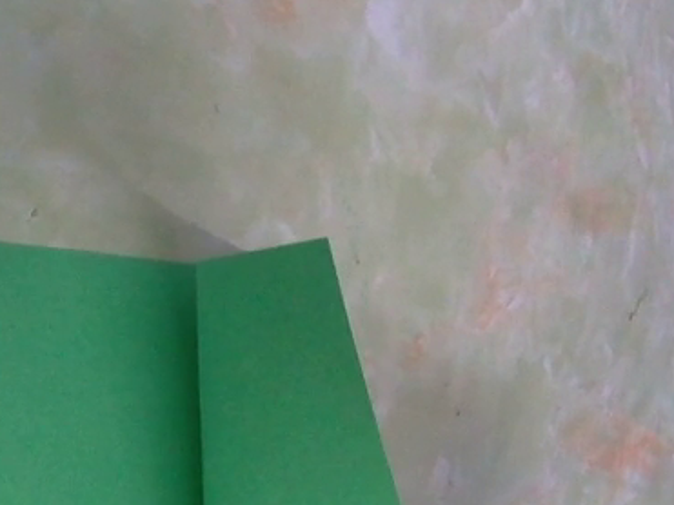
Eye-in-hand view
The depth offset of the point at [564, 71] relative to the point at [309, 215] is 11 cm.
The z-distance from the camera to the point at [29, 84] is 14 cm.
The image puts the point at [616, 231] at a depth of 37 cm.
